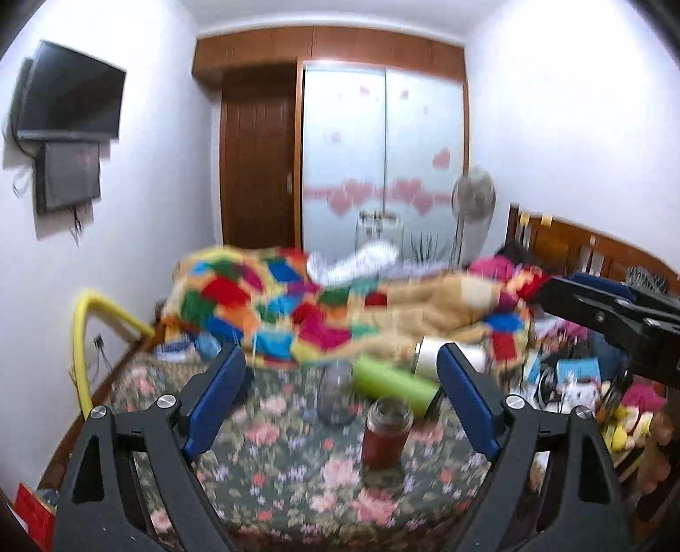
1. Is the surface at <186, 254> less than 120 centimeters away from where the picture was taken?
No.
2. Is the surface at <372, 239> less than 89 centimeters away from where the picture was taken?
No.
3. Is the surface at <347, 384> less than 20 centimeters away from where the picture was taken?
No.
